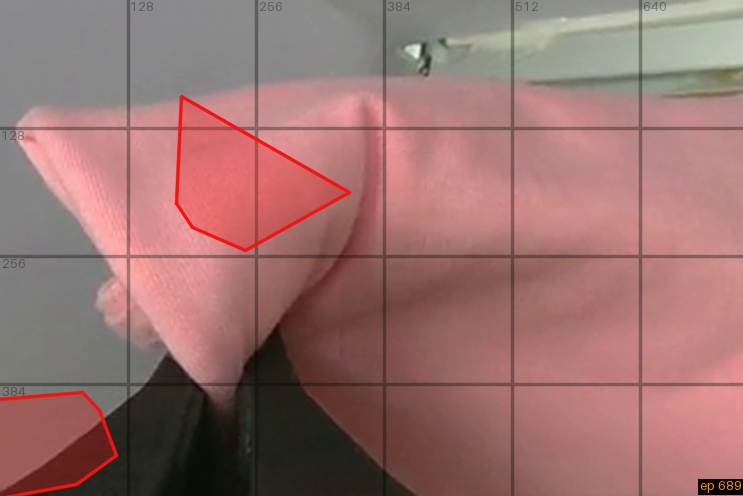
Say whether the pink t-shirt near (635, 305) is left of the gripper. No
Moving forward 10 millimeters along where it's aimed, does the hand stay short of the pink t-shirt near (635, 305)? Yes
